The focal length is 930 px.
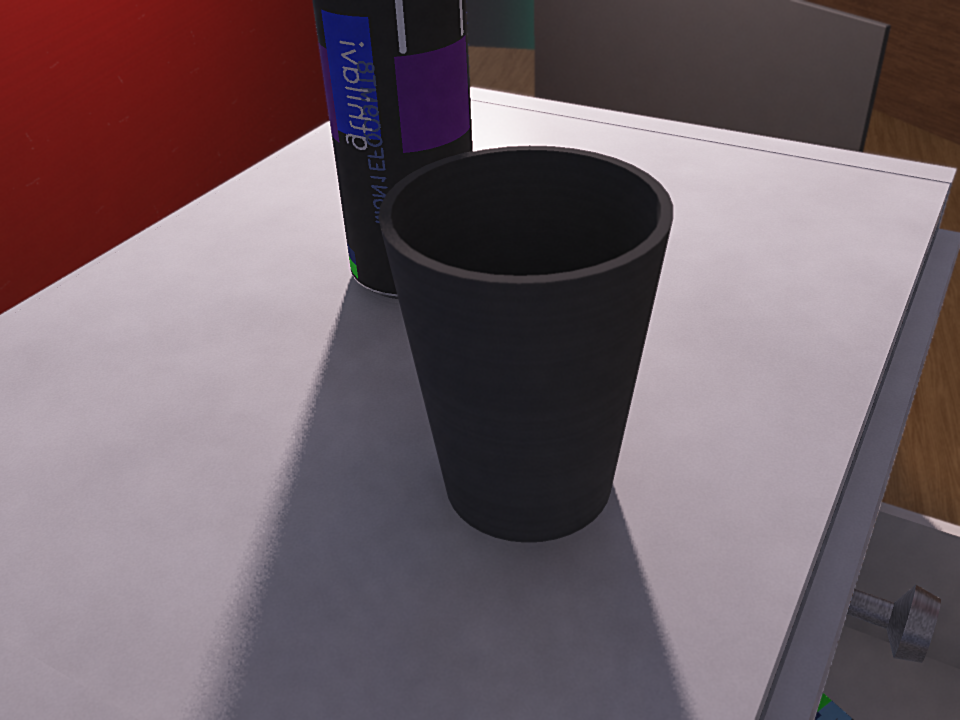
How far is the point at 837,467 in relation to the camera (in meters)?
0.285

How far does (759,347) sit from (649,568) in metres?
0.115

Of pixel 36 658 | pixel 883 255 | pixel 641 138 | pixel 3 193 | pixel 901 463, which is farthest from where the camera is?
pixel 901 463

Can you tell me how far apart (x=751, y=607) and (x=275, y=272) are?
239mm

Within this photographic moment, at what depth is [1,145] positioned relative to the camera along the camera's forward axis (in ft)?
3.252

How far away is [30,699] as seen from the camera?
230 mm

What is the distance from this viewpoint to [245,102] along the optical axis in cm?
147.3

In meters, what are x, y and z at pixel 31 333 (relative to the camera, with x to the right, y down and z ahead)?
(-0.175, -0.010, 0.362)

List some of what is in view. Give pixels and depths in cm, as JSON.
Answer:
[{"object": "cup", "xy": [527, 341], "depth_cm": 21.2}]

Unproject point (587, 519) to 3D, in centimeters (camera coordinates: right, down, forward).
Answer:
(3.1, 4.6, 26.7)

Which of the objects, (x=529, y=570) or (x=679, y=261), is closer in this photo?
(x=529, y=570)

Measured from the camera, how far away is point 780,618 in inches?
9.48

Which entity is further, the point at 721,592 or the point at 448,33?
the point at 448,33

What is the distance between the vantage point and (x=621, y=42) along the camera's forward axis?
4.113ft

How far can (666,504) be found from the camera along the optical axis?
27.5 centimetres

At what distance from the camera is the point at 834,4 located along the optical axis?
4376 mm

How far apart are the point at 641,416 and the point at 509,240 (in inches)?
3.13

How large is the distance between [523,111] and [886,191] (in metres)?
0.198
